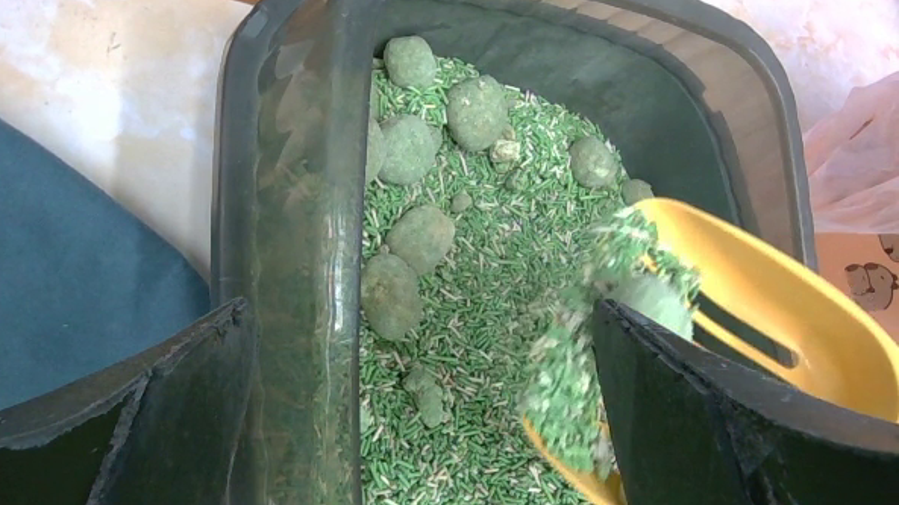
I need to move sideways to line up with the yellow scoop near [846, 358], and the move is 13.7 centimetres to the right.
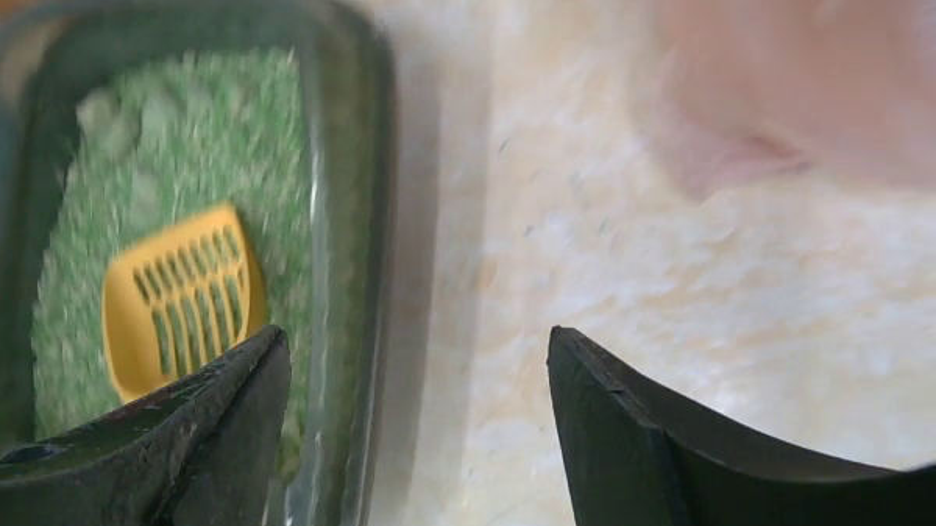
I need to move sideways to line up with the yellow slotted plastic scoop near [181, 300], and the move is 15.7 centimetres to the left.
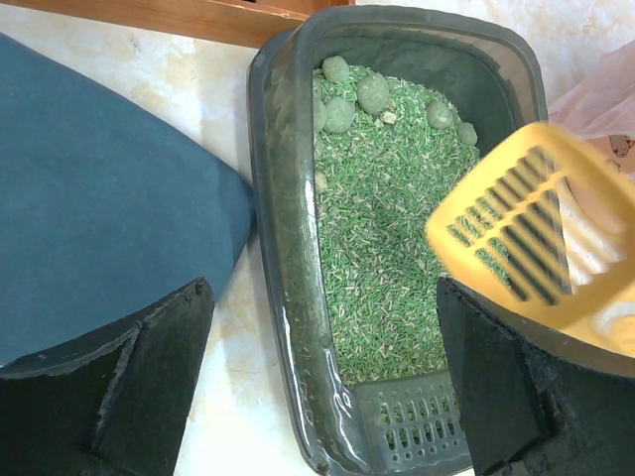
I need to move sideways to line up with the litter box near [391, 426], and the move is 4.5 centimetres to the right.
